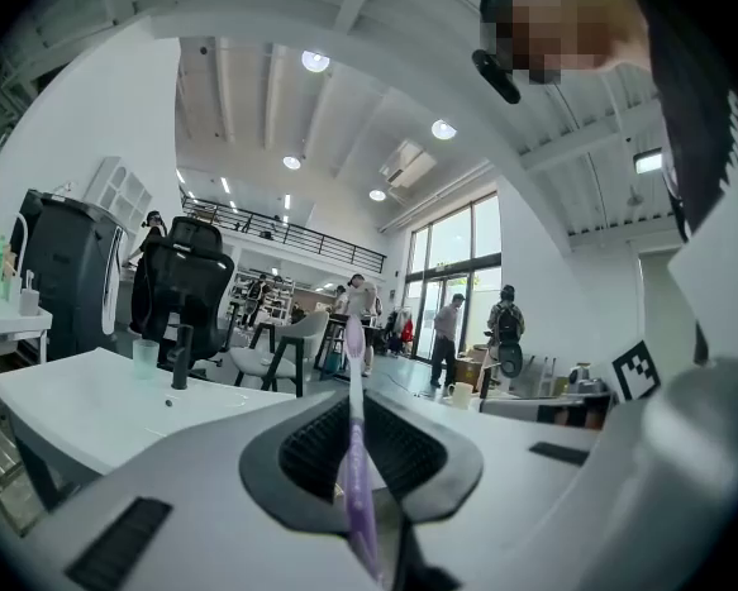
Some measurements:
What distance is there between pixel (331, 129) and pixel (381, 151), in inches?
approx. 61.3 inches

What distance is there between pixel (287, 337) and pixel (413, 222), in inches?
approx. 243.9 inches

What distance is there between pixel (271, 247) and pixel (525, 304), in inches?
approx. 248.5 inches

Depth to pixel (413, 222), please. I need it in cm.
approx. 611.9 centimetres

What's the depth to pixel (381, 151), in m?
approx. 4.656 metres

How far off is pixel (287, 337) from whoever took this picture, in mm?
approx. 847 millimetres

